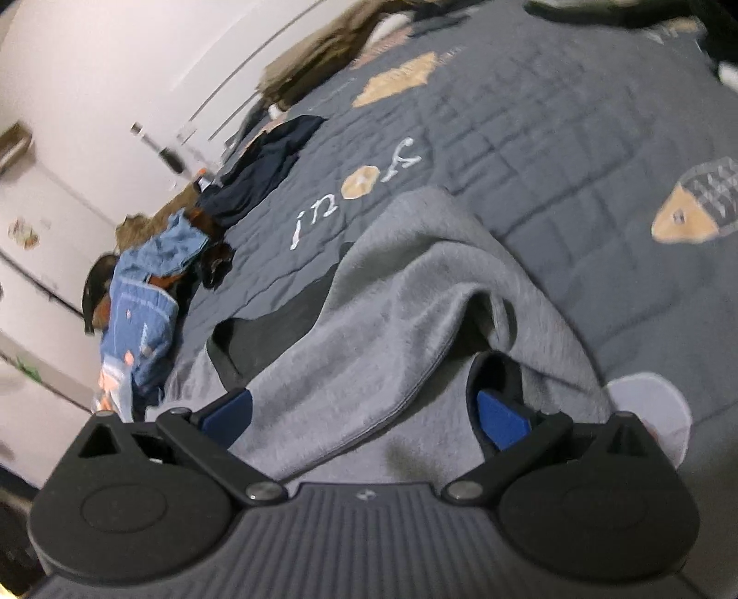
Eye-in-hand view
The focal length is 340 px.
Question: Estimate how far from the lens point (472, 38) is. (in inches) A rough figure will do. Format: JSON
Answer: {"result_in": 20}

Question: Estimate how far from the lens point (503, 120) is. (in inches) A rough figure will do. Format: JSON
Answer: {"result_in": 12}

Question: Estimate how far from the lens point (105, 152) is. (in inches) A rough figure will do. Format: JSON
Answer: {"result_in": 62}

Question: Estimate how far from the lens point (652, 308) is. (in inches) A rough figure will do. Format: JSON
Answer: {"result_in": 5}

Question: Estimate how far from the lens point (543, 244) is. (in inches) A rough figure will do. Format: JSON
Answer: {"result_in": 8}

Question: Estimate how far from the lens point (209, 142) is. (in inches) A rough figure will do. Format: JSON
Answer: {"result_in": 63}

